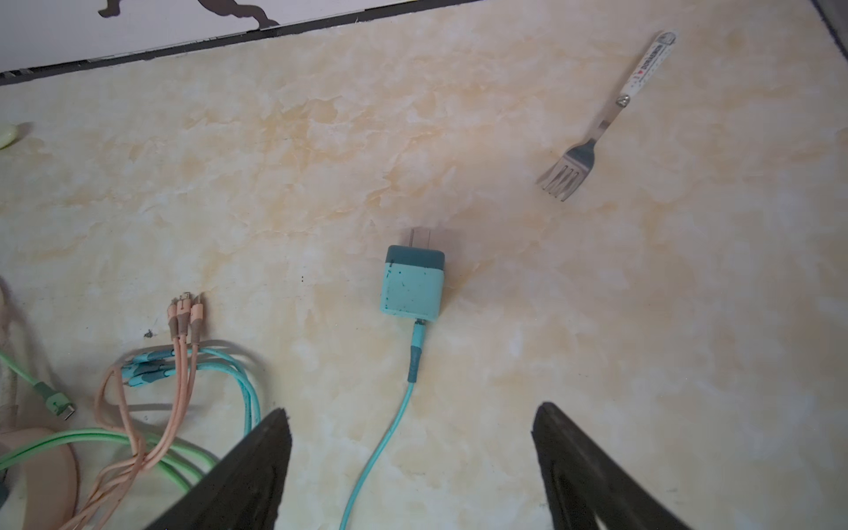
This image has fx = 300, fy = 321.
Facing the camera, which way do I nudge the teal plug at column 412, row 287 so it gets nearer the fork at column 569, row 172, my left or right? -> Left
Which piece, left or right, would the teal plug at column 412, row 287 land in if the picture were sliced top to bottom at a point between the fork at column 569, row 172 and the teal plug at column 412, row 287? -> Left
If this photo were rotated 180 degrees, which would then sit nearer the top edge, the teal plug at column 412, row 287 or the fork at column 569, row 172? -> The teal plug
